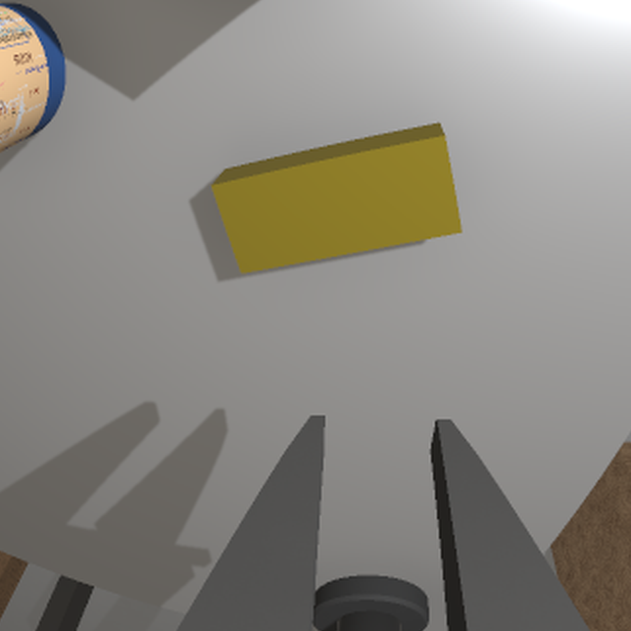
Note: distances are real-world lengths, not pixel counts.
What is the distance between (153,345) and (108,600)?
8.332 ft

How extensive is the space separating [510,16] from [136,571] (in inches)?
18.26

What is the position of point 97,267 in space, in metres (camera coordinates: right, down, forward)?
(-0.110, -0.022, 0.272)

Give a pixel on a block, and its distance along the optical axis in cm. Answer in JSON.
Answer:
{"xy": [339, 198], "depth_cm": 21.6}

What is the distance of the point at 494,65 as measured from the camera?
0.201 m

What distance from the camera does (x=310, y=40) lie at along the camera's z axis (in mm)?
204

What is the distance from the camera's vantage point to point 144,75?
0.716 feet

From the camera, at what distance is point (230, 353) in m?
0.290

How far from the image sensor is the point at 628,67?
19.3 cm

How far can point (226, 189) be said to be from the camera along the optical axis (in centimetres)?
21.9

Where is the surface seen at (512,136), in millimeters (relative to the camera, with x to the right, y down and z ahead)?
(81, -72, 215)

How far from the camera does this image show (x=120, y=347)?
29.8cm

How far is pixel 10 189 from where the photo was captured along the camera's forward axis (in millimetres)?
254
